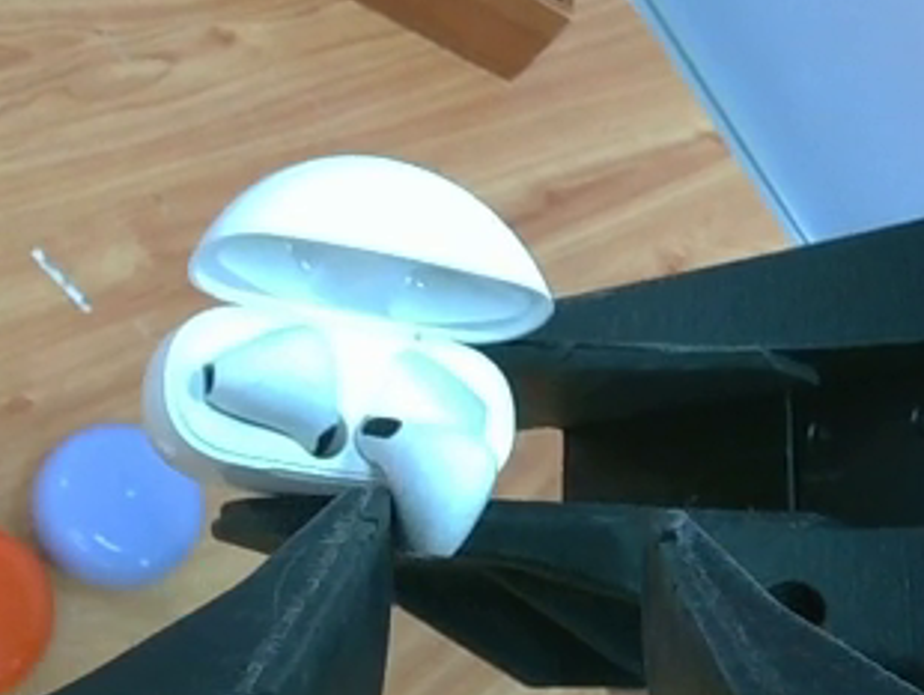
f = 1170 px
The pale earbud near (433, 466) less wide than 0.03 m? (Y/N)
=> Y.
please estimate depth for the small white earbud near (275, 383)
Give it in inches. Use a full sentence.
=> The camera is separated from the small white earbud near (275, 383) by 5.4 in.
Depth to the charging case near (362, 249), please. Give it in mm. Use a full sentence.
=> In this image, the depth of the charging case near (362, 249) is roughly 138 mm.
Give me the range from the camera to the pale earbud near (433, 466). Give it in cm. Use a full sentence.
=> The pale earbud near (433, 466) appears at a camera distance of 15.0 cm.
